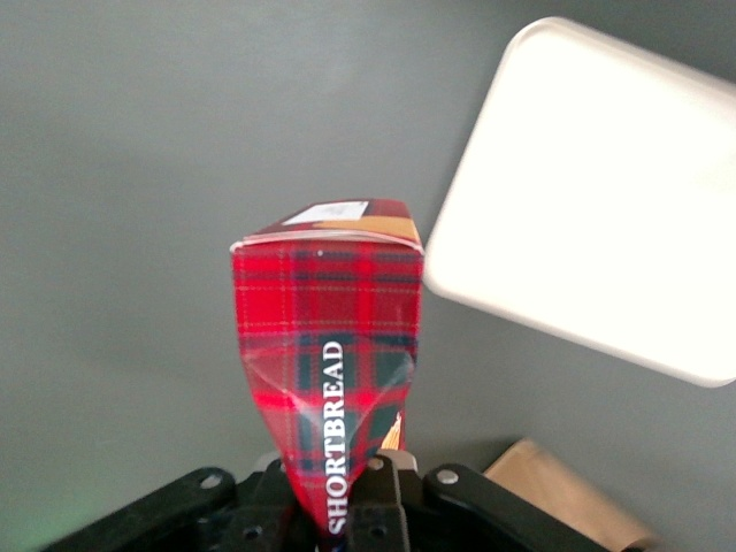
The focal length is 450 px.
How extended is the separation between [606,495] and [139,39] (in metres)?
0.714

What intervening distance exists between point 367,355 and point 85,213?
1.543 ft

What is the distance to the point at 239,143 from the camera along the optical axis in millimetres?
427

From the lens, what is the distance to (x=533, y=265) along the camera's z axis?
0.457 meters

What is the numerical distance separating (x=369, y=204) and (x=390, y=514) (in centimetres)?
7.9

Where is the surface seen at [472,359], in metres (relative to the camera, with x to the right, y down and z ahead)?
(0.112, 0.086, 0.496)

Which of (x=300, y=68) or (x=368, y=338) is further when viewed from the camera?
(x=300, y=68)

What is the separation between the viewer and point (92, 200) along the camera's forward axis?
17.64 inches

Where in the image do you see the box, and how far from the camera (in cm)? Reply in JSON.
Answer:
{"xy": [329, 345], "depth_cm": 9.1}

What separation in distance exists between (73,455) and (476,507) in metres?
0.624

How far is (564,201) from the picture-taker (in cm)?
43.5

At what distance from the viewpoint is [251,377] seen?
0.092 m

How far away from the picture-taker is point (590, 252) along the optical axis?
450 millimetres

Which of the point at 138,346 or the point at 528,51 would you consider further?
the point at 138,346

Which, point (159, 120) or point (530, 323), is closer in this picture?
point (159, 120)

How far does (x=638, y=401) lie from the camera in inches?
20.01

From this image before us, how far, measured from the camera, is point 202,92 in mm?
413

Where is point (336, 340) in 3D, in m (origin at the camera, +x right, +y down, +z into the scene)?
(-0.007, 0.012, 0.092)
